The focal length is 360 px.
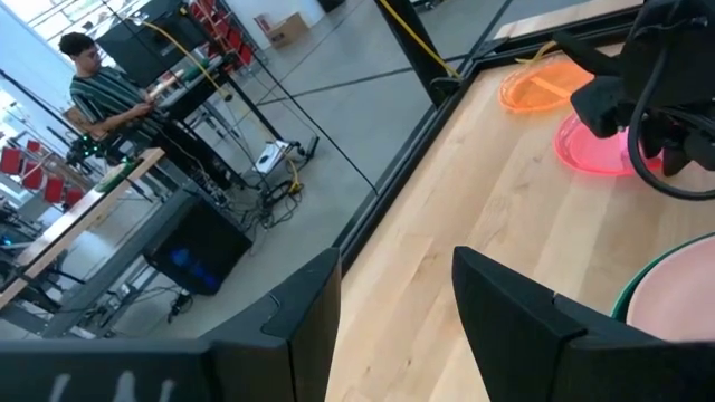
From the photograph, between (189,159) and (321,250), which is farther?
(189,159)

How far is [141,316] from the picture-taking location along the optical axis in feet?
8.75

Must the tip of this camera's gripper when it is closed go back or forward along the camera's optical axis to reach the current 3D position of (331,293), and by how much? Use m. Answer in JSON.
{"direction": "back", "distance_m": 0.022}

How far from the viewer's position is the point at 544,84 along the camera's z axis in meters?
0.60

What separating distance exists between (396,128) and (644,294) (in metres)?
2.39

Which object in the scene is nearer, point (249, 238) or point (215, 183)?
point (249, 238)

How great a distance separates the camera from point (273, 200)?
277.1 cm

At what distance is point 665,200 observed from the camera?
1.204ft

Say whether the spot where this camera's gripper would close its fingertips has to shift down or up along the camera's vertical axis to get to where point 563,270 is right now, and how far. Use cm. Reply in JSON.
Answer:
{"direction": "down", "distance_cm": 5.0}

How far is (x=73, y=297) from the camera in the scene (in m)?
2.16

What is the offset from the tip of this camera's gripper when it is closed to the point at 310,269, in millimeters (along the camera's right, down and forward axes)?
(-22, -3, -22)

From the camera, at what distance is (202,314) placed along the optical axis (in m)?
2.26

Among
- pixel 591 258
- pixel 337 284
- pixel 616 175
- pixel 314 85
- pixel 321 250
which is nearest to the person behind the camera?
pixel 337 284

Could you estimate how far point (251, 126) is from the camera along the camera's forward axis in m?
3.71

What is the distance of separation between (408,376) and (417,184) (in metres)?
0.31

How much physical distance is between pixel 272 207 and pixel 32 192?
11.912ft

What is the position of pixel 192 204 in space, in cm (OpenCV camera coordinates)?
(-105.3, 0.3, 226.2)

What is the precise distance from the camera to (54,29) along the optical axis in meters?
3.45

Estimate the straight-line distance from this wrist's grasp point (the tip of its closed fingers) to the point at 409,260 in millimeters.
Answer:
398

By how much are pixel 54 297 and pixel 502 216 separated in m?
3.05

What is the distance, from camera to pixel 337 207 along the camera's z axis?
7.495ft

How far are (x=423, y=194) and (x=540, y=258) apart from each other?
21.9 centimetres

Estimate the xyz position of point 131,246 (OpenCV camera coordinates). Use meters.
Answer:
(-1.416, 0.258, 2.217)

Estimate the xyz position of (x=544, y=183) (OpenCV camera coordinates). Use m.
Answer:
(0.237, -0.027, 0.465)

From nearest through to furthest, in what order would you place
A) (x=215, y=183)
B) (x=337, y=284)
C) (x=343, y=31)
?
(x=337, y=284), (x=215, y=183), (x=343, y=31)

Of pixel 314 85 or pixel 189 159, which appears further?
pixel 314 85

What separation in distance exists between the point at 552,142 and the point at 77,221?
2.41 m
